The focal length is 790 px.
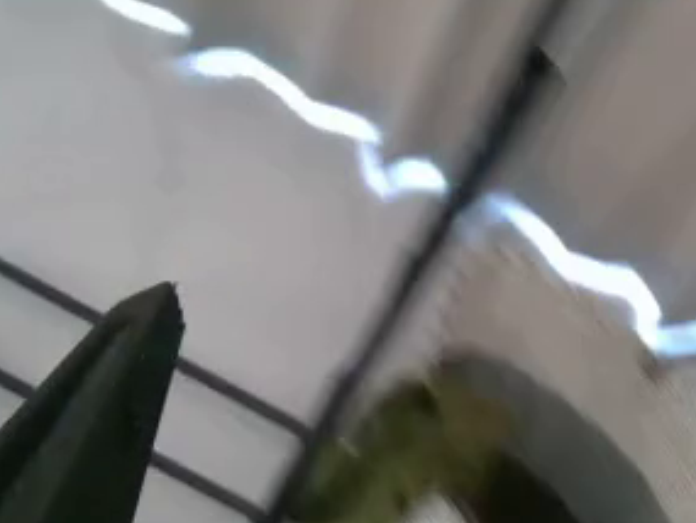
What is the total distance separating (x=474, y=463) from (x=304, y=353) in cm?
63.2

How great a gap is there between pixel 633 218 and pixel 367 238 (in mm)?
471

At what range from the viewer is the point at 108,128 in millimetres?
1371

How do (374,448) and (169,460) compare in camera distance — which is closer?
(374,448)

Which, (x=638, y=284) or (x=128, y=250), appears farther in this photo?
(x=638, y=284)

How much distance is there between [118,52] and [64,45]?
0.292 feet

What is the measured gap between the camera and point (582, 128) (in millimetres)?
1296

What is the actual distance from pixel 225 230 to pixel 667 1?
75.2cm

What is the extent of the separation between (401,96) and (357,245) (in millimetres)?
269

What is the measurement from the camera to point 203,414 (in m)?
1.102

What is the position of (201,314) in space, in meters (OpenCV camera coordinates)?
(-0.218, 0.081, 1.202)

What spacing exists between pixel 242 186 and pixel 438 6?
1.432 feet

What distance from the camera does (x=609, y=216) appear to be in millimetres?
1381

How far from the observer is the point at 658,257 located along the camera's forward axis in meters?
1.396

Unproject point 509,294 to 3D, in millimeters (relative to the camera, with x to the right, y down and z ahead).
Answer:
(182, 37, 873)

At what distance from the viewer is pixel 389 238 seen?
4.584 ft

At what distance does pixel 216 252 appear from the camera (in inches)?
50.39

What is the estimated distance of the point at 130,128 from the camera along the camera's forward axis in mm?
1384

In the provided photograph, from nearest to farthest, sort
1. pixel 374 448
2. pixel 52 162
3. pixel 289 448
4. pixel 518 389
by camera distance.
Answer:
pixel 374 448, pixel 518 389, pixel 289 448, pixel 52 162

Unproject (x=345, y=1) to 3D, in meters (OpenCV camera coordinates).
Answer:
(-0.001, -0.429, 1.350)

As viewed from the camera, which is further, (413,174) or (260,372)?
(413,174)

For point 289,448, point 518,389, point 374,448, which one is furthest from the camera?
point 289,448

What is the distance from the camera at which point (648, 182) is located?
4.263 feet
